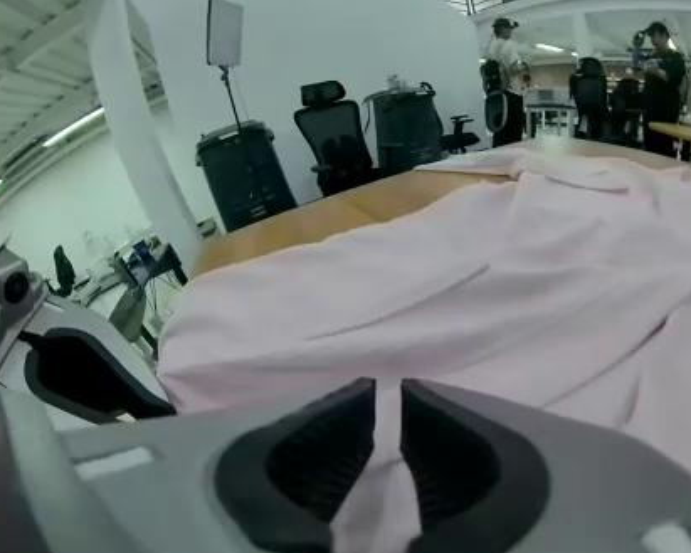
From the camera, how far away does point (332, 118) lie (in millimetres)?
1696

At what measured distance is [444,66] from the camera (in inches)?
97.58

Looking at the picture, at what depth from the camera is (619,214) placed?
0.180 metres

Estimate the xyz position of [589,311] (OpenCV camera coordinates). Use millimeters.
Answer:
(154, 26, 118)

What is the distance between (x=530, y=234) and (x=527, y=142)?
0.604m

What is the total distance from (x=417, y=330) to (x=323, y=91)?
2030mm

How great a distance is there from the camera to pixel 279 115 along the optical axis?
2.146m

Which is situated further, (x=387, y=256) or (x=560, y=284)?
(x=387, y=256)

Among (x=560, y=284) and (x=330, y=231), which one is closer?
(x=560, y=284)

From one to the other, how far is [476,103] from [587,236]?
13.423ft

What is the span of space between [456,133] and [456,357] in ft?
10.702

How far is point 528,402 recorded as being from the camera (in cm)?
9.8

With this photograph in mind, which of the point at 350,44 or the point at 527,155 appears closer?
the point at 527,155

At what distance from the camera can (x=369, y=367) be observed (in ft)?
0.489

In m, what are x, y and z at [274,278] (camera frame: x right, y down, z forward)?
(-0.070, 0.002, 0.250)

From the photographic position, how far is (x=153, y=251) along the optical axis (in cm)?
133.5

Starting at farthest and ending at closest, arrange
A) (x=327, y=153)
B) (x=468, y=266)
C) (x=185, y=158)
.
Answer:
1. (x=185, y=158)
2. (x=327, y=153)
3. (x=468, y=266)

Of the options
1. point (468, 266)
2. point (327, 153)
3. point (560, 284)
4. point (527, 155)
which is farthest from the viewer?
point (327, 153)

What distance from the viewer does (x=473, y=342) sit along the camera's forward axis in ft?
0.451

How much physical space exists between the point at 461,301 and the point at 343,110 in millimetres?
2017

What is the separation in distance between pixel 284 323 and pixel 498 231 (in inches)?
8.31

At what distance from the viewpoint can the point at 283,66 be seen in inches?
76.23

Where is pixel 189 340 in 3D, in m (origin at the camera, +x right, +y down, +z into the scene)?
(-0.137, 0.057, 0.208)
